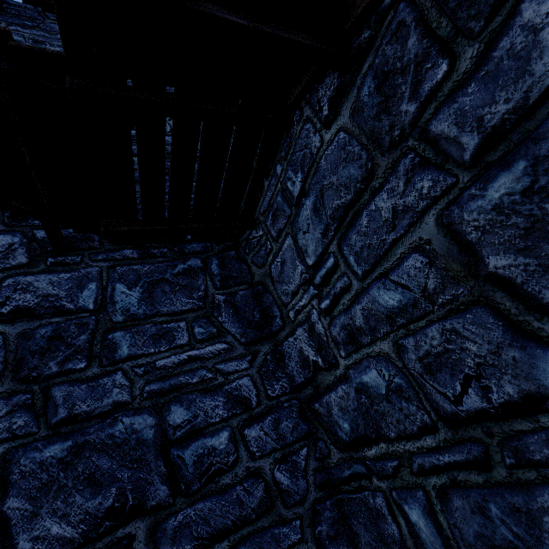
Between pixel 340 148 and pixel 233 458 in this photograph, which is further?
pixel 233 458

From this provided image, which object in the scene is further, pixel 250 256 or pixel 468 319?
pixel 250 256

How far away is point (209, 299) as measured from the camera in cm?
345

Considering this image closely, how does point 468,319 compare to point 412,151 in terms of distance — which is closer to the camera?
point 468,319

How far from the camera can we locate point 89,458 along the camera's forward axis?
88.7 inches

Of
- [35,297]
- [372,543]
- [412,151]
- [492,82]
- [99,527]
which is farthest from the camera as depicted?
[35,297]

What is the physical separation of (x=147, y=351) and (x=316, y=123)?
2.73m

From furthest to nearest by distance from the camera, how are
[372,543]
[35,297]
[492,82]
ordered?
[35,297], [372,543], [492,82]

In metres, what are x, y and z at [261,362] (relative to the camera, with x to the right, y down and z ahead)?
(-0.15, 1.01, 3.16)

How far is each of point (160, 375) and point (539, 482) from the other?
2.81 m

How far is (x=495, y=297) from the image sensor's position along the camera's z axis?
132cm

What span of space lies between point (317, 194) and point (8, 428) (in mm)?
3185

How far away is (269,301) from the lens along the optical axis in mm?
3398

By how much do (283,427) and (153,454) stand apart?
4.02 ft

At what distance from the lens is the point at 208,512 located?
2.29m

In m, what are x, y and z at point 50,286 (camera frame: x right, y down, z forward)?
(-2.40, 0.13, 2.94)

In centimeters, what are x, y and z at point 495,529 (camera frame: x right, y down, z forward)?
(117, 135, 145)

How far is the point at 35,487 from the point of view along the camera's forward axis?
2066 millimetres

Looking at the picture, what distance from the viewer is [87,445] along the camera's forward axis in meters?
2.30

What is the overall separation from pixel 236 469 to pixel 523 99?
10.4ft

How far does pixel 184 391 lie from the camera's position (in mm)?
2762

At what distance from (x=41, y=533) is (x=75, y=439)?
1.88 ft

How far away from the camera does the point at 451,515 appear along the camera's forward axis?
1.66 meters
